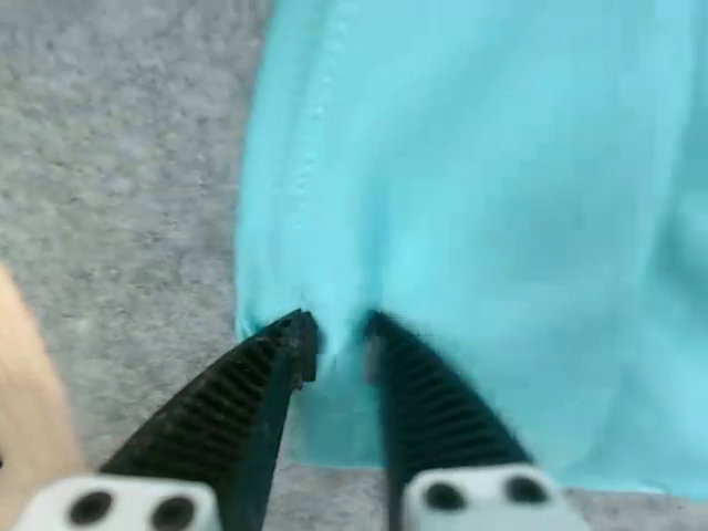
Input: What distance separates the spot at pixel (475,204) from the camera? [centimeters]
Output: about 10.2 cm
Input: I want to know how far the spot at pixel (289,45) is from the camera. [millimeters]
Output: about 88 mm
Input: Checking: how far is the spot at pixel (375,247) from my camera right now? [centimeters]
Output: about 10.6 cm
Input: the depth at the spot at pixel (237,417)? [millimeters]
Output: about 93 mm
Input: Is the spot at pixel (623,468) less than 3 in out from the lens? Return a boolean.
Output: false
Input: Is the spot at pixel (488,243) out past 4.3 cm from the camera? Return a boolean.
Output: true
